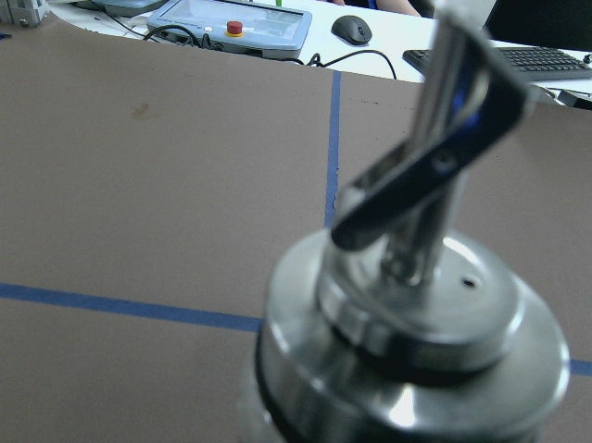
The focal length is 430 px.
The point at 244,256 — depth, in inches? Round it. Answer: Approximately 12 in
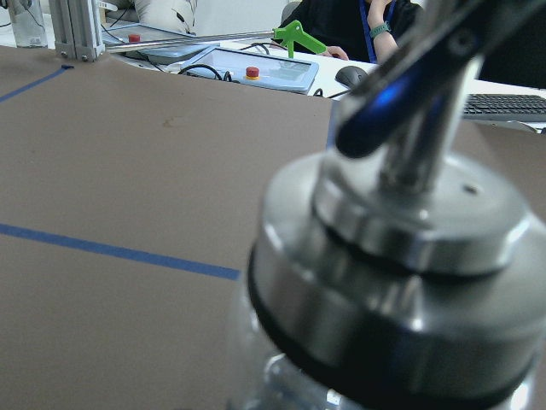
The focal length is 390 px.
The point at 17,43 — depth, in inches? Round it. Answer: Approximately 38 in
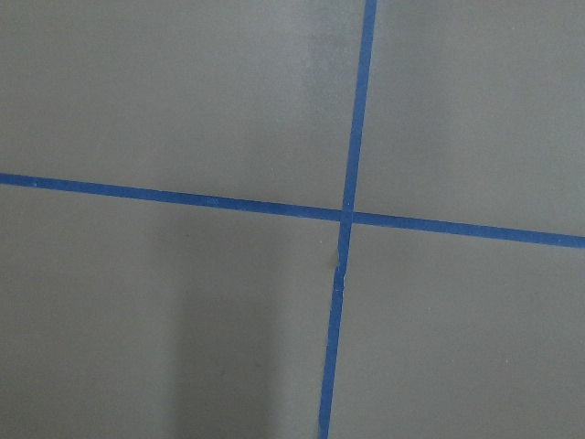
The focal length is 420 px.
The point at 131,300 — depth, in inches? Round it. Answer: Approximately 15 in
